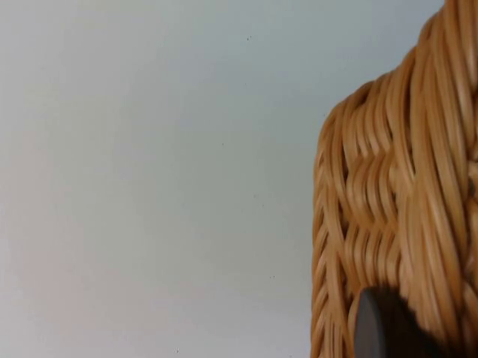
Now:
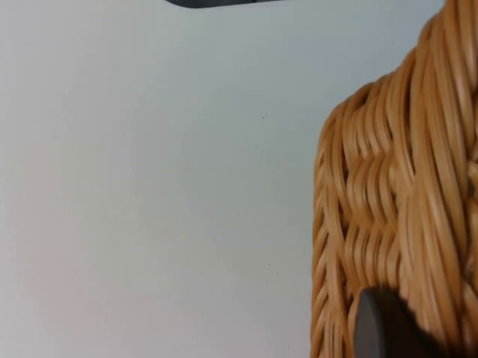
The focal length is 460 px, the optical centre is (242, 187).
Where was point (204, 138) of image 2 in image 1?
[182, 63]
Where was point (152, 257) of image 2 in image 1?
[131, 189]
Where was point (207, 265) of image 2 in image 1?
[188, 198]
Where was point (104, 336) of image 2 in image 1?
[85, 270]
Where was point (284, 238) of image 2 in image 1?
[268, 170]
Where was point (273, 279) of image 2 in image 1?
[257, 211]
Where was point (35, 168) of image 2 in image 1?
[0, 96]
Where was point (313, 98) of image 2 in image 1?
[300, 20]
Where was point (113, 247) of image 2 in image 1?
[89, 179]
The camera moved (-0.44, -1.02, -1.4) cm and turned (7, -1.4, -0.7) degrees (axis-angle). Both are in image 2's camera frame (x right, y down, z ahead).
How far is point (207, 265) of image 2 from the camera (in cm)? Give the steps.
Match in image 1: (188, 198)
Lens distortion: small
Corrected for the turn = (188, 198) rotated by (-7, 1.4, 0.7) degrees = (198, 254)
Disparity in y = 254 - 265 = -11 px
Pixels from centre = 254 - 187 = 67 px
Depth = (focal length * move down - pixels from centre * move ahead) / disparity = (460 * (-1.02) - 67 * (-1.4)) / (-11) = (-469.2 - (-93.8)) / (-11) = -375.4 / (-11) = 34.1 cm
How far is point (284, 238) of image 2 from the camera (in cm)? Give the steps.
Match in image 1: (268, 170)
Lens distortion: small
Corrected for the turn = (268, 170) rotated by (-7, 1.4, 0.7) degrees = (279, 227)
Disparity in y = 227 - 238 = -11 px
Pixels from centre = 227 - 187 = 40 px
Depth = (focal length * move down - pixels from centre * move ahead) / disparity = (460 * (-1.02) - 40 * (-1.4)) / (-11) = (-469.2 - (-56)) / (-11) = -413.2 / (-11) = 37.6 cm
